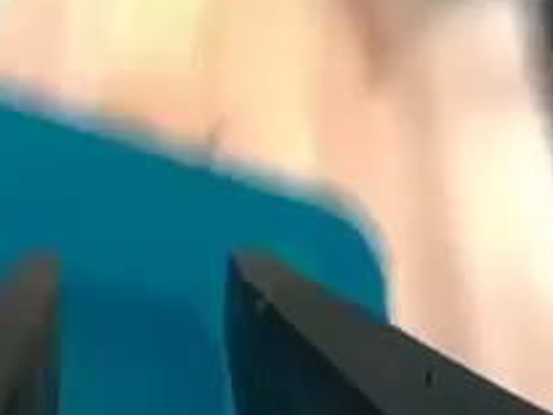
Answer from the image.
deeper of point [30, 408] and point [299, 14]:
Point [299, 14].
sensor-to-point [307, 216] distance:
25 centimetres.
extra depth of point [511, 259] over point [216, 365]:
10 centimetres.
